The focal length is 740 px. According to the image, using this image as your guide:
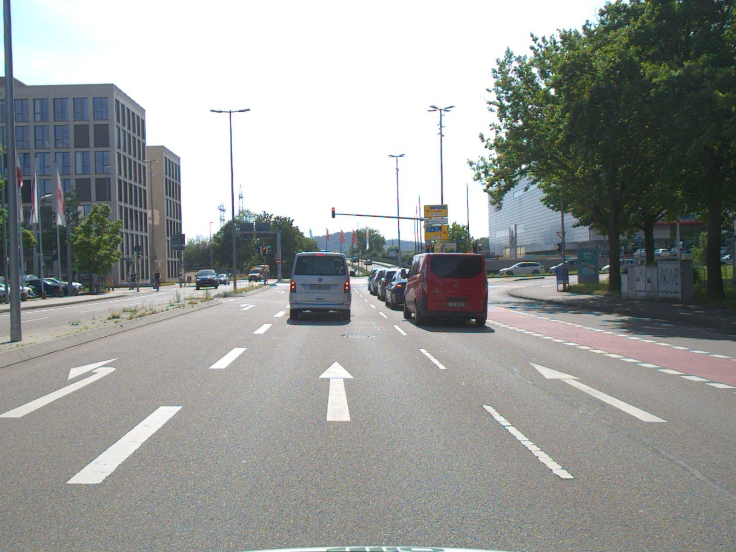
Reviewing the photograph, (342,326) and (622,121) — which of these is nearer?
(342,326)

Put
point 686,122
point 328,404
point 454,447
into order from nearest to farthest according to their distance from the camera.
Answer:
point 454,447, point 328,404, point 686,122

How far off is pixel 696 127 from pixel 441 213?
39.2 m

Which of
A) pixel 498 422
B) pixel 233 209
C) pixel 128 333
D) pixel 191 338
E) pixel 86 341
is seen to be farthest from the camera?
pixel 233 209

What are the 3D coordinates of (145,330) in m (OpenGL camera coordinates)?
(-5.31, -1.24, -17.54)

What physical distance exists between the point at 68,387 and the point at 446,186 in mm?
54406

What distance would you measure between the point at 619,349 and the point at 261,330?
8.23m

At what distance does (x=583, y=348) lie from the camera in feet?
48.3

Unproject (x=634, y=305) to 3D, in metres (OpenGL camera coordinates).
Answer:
(10.16, -1.06, -28.72)

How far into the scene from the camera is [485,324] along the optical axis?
68.3ft

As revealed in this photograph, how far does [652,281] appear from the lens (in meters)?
31.6

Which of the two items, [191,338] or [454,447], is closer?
[454,447]

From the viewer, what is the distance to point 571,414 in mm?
8015

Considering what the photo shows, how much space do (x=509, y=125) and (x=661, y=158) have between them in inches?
475

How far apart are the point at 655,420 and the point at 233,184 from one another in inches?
1483

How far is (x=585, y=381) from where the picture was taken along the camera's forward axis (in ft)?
34.0

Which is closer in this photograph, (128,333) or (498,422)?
(498,422)

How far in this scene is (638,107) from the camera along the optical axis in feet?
84.0

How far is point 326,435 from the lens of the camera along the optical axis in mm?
6779

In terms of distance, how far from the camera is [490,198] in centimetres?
4106

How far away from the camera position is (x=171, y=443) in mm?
6545

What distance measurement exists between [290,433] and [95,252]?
185 ft

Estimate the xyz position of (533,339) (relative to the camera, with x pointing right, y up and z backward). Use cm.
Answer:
(364, -133, -1650)
